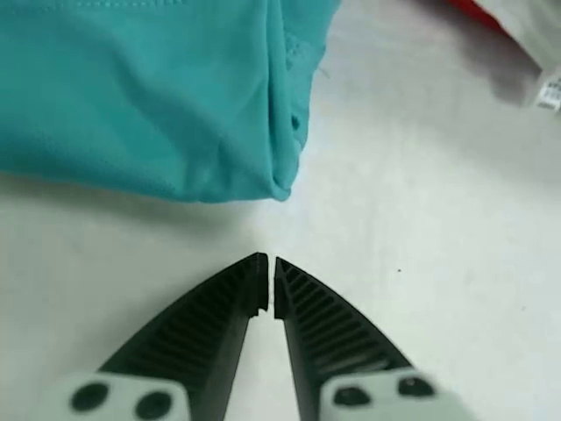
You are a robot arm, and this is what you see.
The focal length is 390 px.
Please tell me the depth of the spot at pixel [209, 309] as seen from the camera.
0.103 metres.
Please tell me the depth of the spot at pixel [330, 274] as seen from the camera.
0.139 metres.
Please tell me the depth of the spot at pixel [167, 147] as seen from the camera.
0.108 metres.
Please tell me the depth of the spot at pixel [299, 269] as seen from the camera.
0.120 metres.
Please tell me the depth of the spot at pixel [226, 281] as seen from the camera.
0.115 metres.
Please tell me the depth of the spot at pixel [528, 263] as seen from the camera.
0.154 metres.
